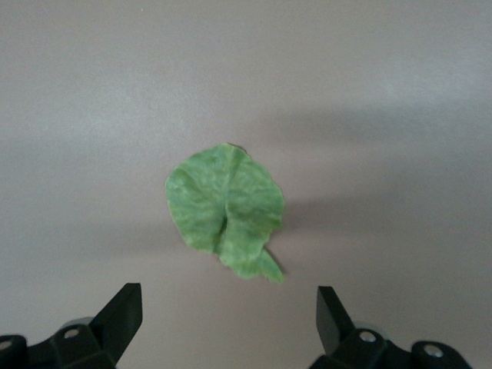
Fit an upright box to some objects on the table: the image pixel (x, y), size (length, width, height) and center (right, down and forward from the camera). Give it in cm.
1. green leaf: [222, 202]; [13.0, 11.4, 2.0]; [-2.0, 3.0, 28.4] cm

